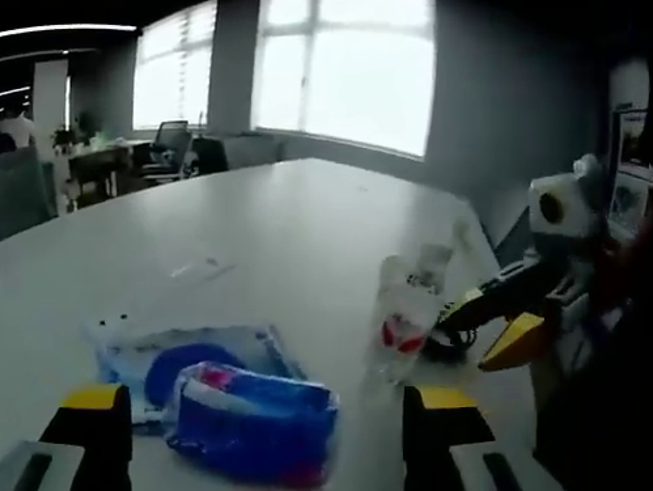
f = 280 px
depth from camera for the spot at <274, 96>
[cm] About 229.5 centimeters from the camera.
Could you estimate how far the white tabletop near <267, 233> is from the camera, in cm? The camera is 58.3 centimeters from the white tabletop near <267, 233>.
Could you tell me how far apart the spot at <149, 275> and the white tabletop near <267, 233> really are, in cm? It's about 26.3 centimeters.
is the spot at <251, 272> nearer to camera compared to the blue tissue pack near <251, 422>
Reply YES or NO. NO
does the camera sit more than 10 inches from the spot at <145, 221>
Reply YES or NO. YES
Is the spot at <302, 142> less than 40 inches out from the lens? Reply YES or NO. NO
